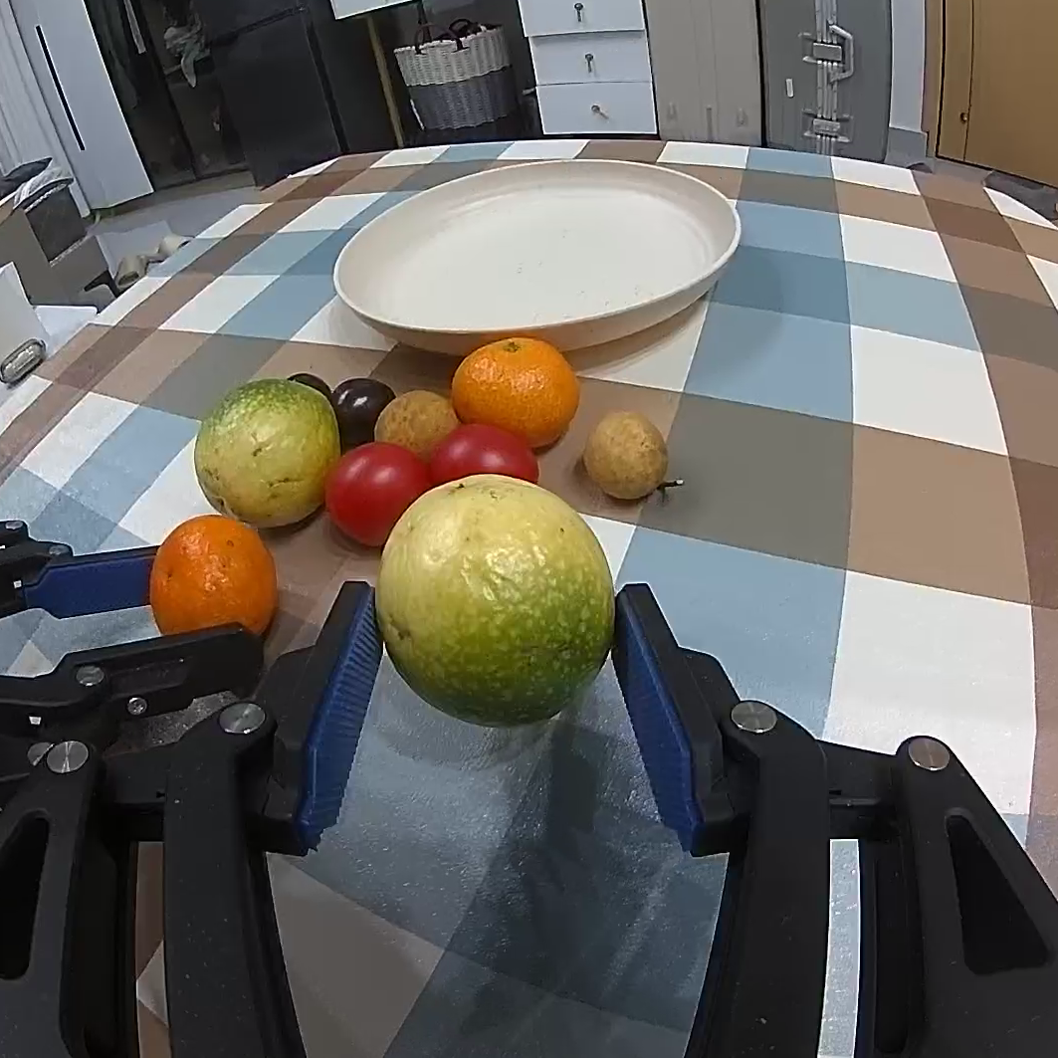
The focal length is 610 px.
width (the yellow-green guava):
4 cm
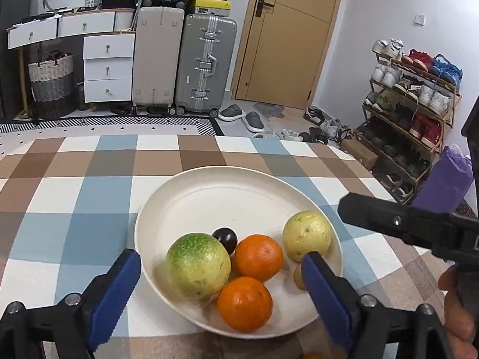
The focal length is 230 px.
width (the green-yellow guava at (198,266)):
5 cm
